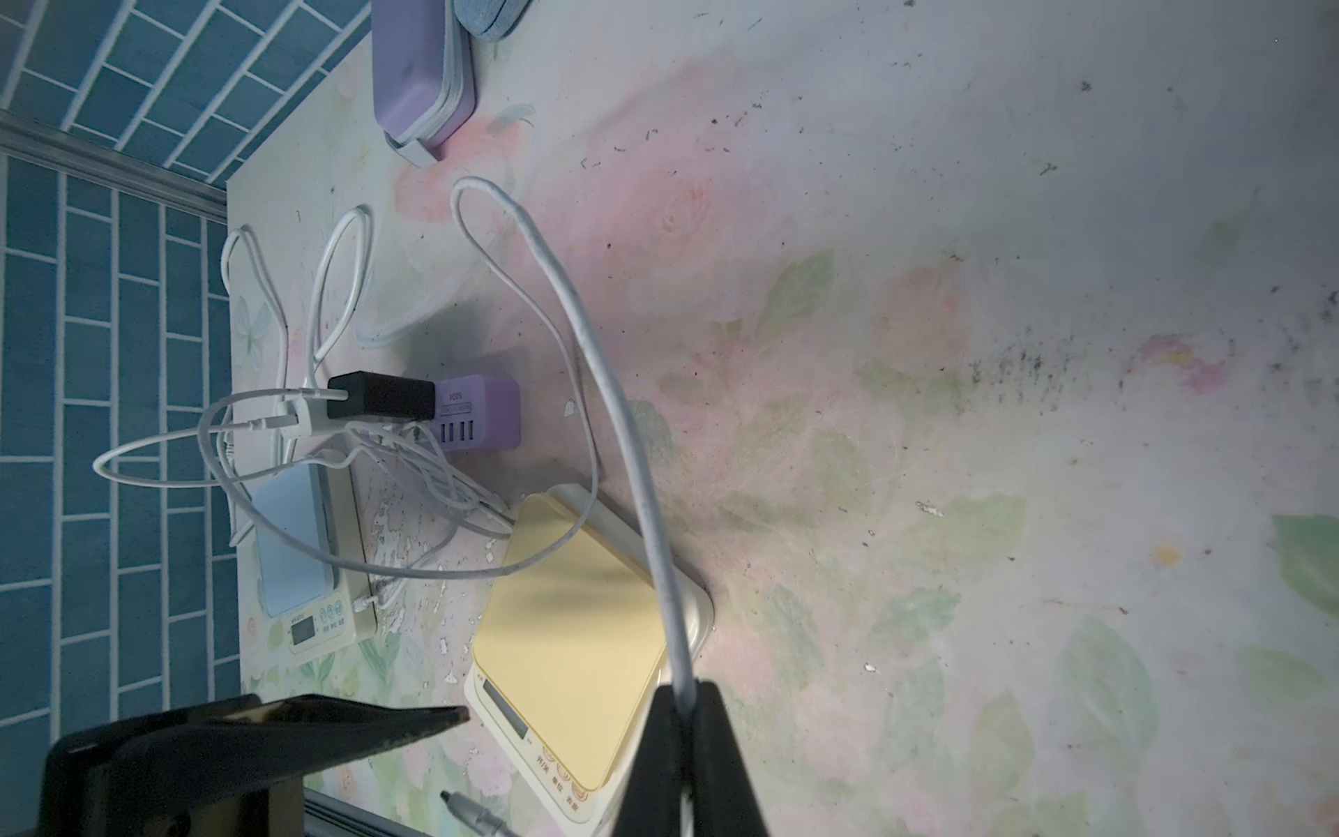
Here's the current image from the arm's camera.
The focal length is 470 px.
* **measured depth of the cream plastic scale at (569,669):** 286 millimeters
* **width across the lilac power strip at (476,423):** 63 millimeters
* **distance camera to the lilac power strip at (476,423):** 335 millimeters
